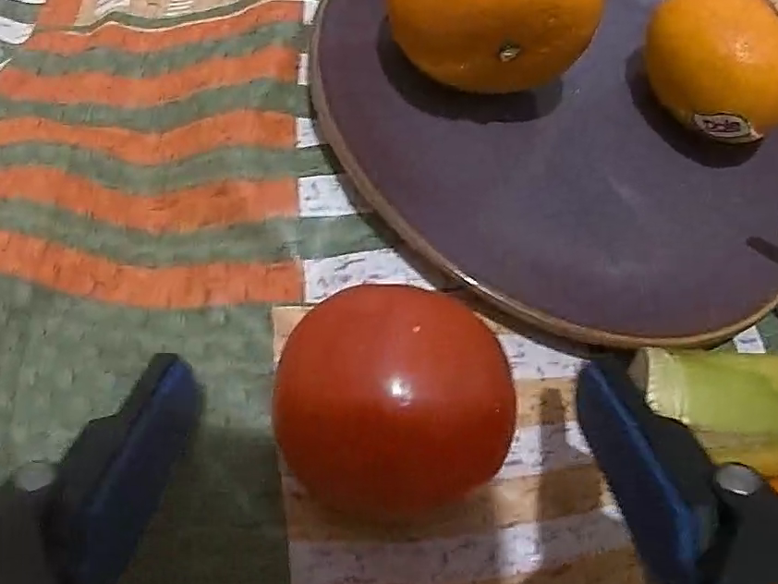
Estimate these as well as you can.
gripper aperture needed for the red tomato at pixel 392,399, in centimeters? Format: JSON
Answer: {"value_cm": 4.6}
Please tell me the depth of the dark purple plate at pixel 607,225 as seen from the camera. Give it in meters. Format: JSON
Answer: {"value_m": 0.169}
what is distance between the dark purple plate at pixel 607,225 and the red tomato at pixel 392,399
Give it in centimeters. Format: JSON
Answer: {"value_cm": 10.5}
